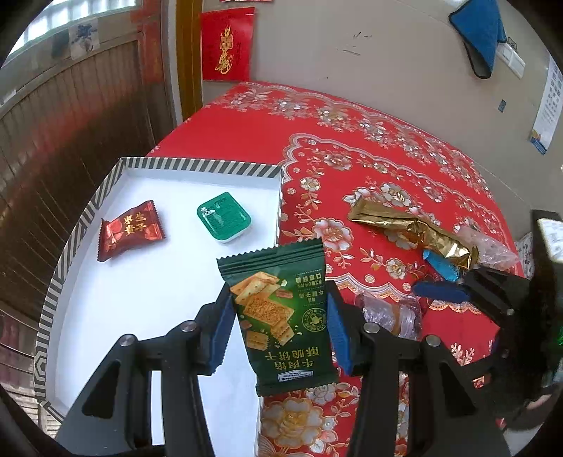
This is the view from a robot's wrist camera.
If a crop mistakenly cut the red candy packet located at (130, 234) out of the photo, which half was removed, right or left?
Answer:
Left
Pulled directly away from the camera, would the green cracker packet located at (281, 313) lead the way ahead of the blue packet located at (440, 265)?
Answer:
No
Would the test x < width / 2 evaluate to true for the blue packet located at (440, 265)?
Answer:
No
Seen from the camera, is the motion right or left when the hand shifts sideways from where the red candy packet located at (130, 234) is to where the green cracker packet located at (281, 313) is?
Answer:
Right
Would turning the camera right reduce the error in centring the blue packet located at (440, 265)?
Answer:
Yes
A vertical line starts at the photo's centre and slides sideways. To cross the striped white box located at (196, 165) before reaching a side edge, which way should it slide, right or left?
Answer:
Left
